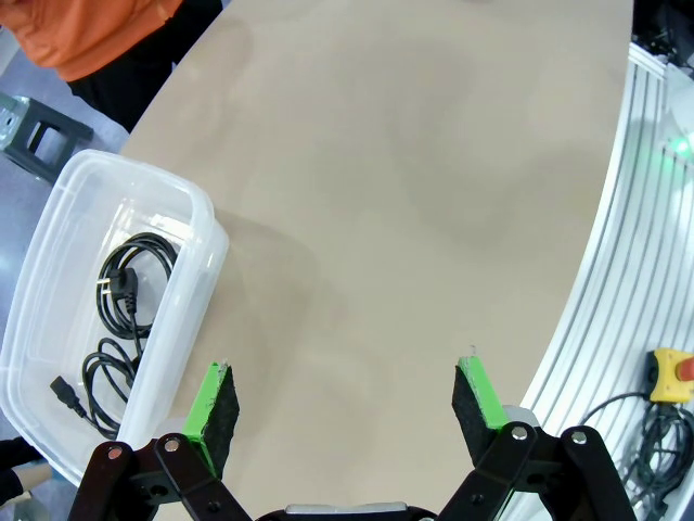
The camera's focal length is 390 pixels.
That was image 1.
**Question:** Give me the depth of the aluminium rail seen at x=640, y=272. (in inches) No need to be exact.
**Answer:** 20 in

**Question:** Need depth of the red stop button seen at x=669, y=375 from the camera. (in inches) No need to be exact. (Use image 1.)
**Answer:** 17 in

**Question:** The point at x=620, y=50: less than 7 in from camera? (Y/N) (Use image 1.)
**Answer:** N

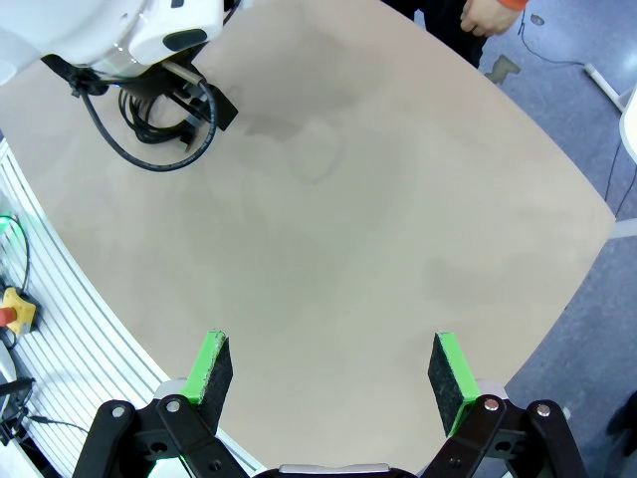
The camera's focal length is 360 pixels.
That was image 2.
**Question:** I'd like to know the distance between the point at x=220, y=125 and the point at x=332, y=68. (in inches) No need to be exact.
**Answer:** 8 in

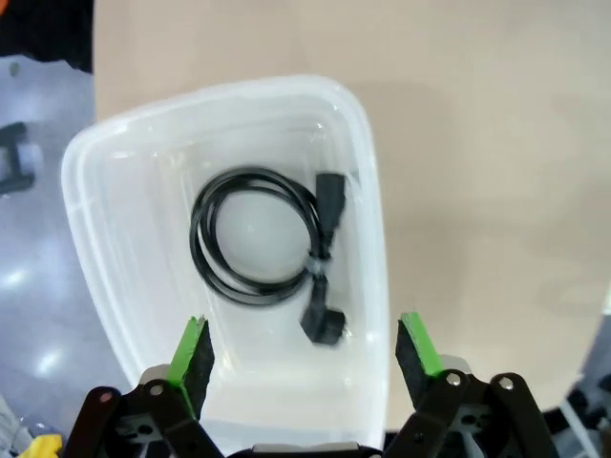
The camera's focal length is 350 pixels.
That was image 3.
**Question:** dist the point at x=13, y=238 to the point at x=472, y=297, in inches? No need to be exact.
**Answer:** 82 in

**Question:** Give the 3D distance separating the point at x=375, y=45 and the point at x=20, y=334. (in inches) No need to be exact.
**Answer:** 100 in

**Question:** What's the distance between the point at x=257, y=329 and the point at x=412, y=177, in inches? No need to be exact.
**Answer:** 9 in

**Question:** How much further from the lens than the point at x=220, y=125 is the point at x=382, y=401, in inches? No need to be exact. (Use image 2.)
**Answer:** 3 in

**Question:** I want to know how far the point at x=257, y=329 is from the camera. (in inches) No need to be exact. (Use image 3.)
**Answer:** 14 in

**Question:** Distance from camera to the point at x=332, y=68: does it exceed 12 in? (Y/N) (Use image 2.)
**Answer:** Y

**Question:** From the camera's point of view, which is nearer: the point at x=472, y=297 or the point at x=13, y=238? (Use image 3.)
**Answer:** the point at x=472, y=297

